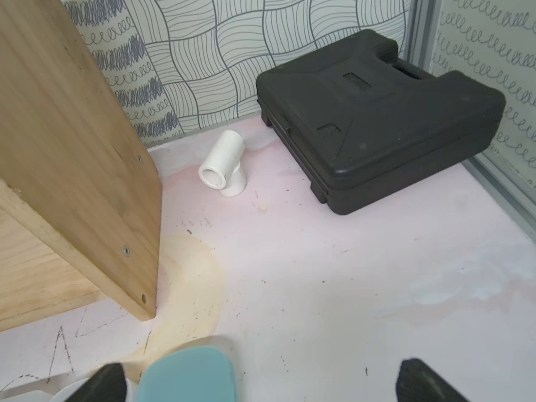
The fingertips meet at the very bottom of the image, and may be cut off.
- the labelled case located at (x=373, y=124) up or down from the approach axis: Up.
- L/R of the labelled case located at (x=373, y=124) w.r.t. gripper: Right.
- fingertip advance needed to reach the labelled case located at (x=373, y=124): 9.1in.
